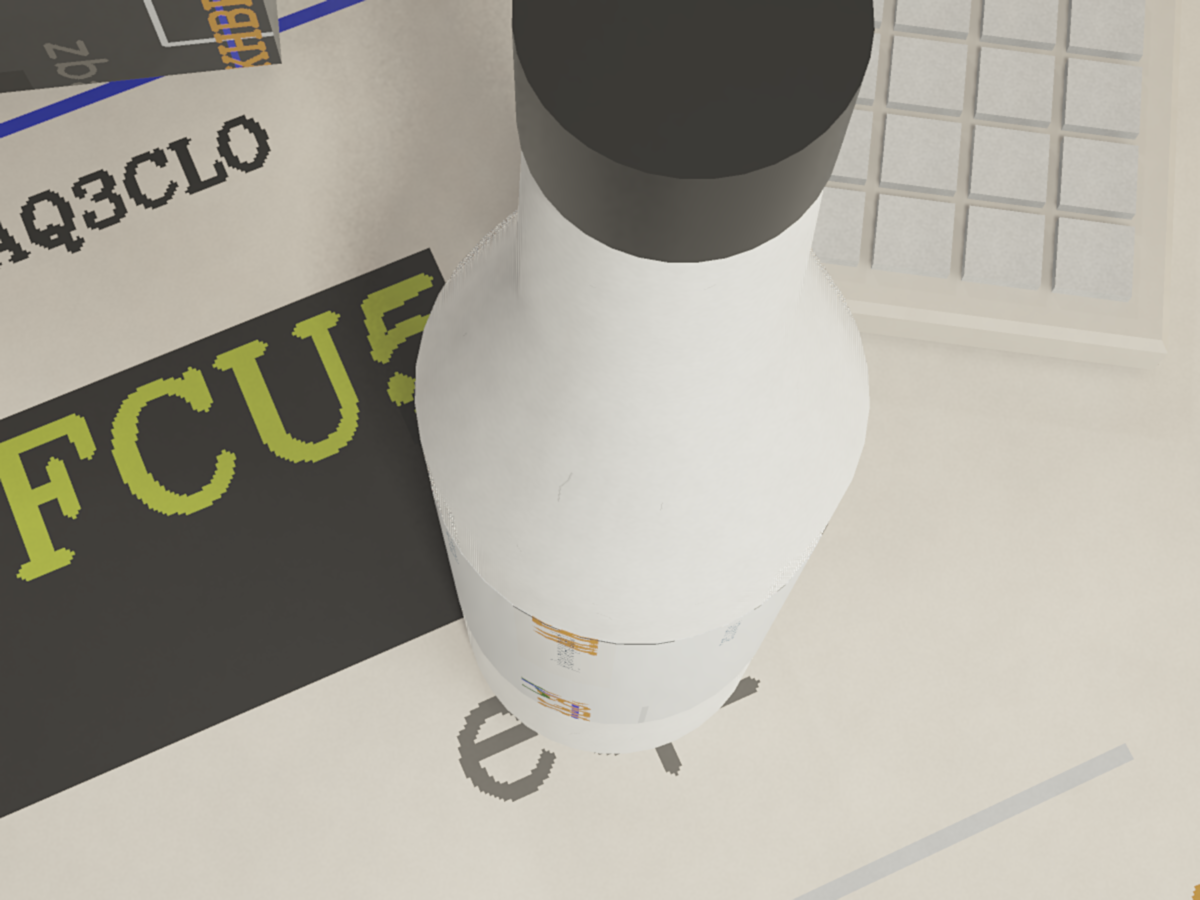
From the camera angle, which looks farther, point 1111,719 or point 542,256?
point 1111,719

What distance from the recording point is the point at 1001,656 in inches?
14.47

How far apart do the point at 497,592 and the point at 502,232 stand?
0.060 meters

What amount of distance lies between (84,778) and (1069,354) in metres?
0.221

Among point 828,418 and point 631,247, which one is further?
point 828,418

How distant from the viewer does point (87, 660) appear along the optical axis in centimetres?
36.3

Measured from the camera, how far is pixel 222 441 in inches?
14.86

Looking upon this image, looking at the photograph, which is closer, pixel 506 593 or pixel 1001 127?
pixel 506 593

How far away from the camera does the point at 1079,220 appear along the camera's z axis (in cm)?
37.8

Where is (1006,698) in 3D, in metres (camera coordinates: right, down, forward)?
(0.083, 0.050, 0.365)

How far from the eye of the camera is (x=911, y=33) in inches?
15.50

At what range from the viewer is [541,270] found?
0.588 ft

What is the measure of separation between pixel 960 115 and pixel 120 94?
18.5cm

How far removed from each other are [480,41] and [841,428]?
211mm

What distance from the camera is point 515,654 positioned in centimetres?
28.9

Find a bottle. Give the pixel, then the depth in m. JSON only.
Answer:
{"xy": [648, 359], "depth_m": 0.183}

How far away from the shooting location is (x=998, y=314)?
0.375 meters

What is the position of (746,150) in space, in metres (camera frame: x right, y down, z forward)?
(0.012, -0.024, 0.144)
